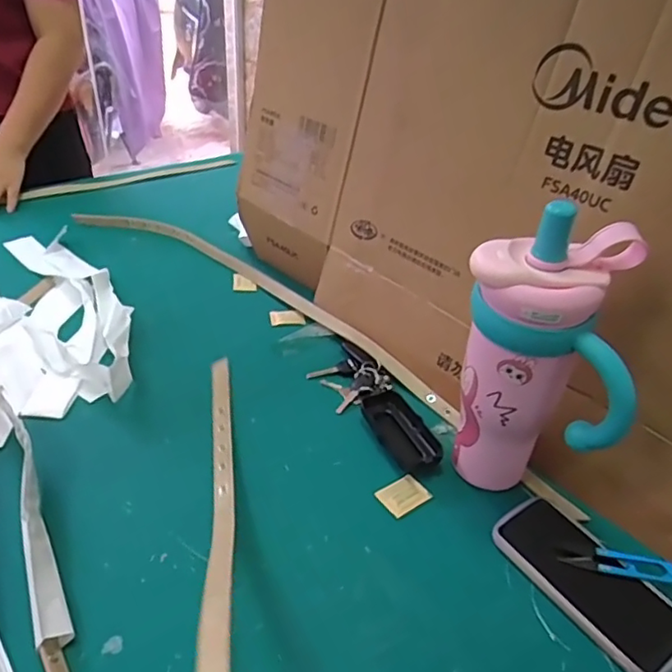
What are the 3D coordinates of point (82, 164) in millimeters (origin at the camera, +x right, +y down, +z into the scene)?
(-554, -374, 1282)

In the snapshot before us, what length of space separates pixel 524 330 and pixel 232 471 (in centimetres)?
31.9

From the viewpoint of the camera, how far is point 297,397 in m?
0.72

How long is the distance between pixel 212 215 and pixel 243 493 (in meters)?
0.62

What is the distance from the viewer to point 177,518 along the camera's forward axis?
0.56m

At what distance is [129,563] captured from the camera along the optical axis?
0.52 meters

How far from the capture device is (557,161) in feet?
1.95

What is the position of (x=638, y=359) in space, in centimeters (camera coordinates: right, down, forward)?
(32.3, 2.5, 62.9)

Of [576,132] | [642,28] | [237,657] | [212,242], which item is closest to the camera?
[237,657]

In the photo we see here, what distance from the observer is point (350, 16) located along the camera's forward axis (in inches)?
28.51

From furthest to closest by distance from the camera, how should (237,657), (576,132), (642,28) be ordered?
1. (576,132)
2. (642,28)
3. (237,657)

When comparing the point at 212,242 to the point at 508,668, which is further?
the point at 212,242

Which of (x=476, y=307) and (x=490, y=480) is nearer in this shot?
(x=476, y=307)

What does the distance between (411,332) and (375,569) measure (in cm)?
31.6

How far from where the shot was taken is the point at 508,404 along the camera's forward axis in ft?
1.73

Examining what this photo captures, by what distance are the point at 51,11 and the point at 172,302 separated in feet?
2.14

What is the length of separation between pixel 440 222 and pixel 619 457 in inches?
12.59

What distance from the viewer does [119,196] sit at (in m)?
1.10

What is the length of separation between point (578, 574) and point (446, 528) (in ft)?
0.40

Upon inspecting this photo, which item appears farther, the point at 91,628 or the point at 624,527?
the point at 624,527

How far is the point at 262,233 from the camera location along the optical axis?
3.095 ft

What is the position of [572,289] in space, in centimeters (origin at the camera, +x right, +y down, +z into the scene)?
(18.2, -3.6, 45.3)

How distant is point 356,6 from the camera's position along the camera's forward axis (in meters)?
0.71
